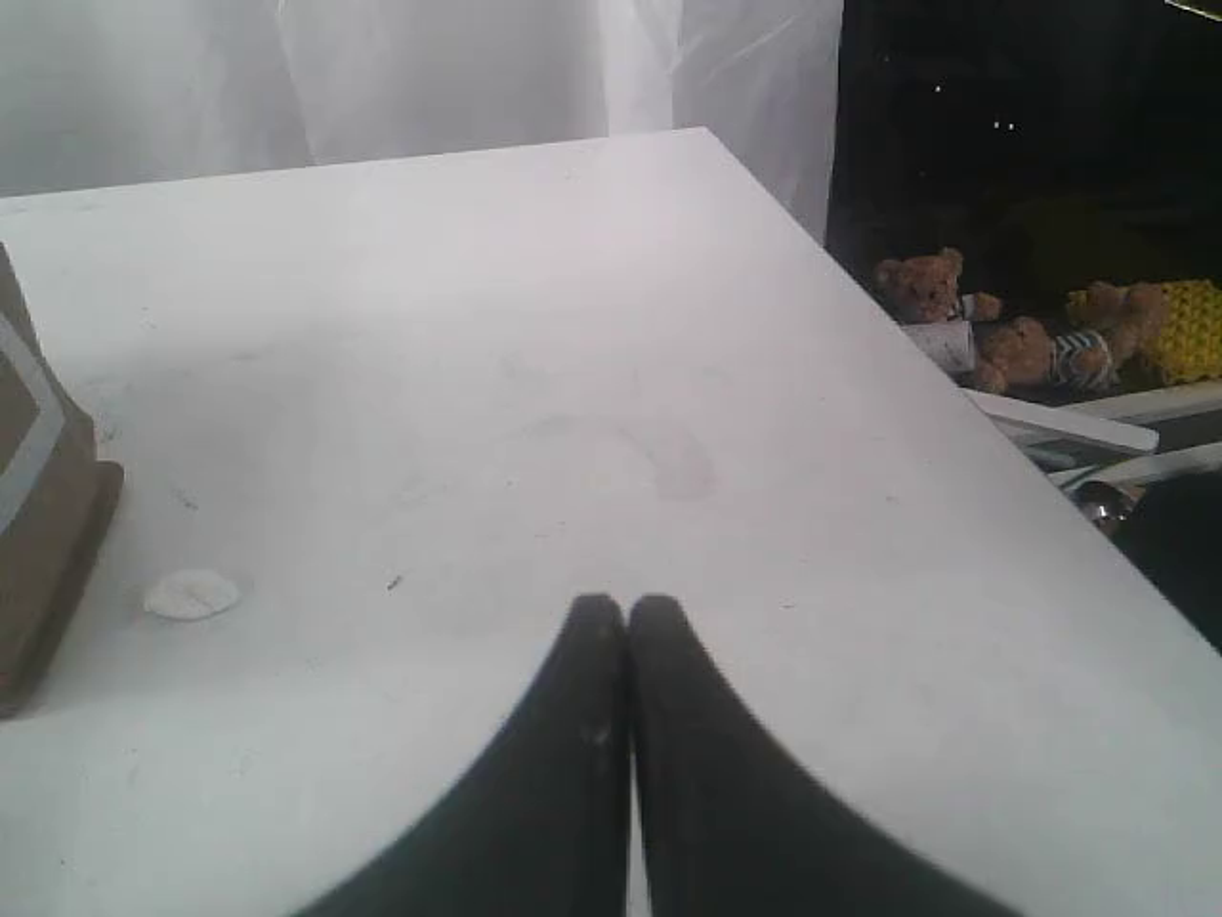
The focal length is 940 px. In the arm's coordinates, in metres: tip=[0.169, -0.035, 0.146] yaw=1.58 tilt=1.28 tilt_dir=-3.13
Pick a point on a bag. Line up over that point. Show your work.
Bag: at (58, 491)
Spot straight below the gripper: below the picture
Gap right in the picture ≈ -0.199 m
Gap up in the picture ≈ 0.185 m
Picture right, in the arm's axes = (cos(yaw), sin(yaw)) = (cos(1.58), sin(1.58)) = (-0.009, 1.000)
Picture up, in the arm's axes = (-sin(yaw), cos(yaw)) = (-1.000, -0.009)
Move = gap right * picture right + gap up * picture up = -0.199 * (-0.009, 1.000) + 0.185 * (-1.000, -0.009) = (-0.183, -0.201) m
New position = tip + move = (0.169, -0.035) + (-0.183, -0.201) = (-0.014, -0.236) m
Length of the move = sqrt((-0.183)^2 + (-0.201)^2) = 0.272 m
Lined up before moving (within 0.02 m)? 0.272 >= 0.02, so no
